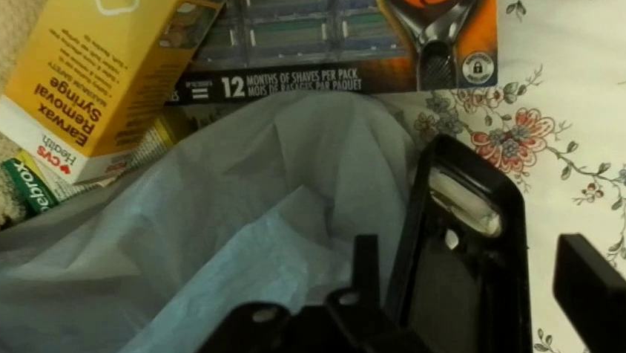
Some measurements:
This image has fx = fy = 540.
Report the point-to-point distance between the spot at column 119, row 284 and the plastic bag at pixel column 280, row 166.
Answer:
Around 91 millimeters, point to point.
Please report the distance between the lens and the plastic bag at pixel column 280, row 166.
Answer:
258 millimeters, roughly.
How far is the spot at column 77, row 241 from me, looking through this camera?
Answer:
Roughly 267 millimeters from the viewpoint.
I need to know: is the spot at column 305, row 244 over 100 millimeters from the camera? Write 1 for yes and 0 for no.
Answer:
1
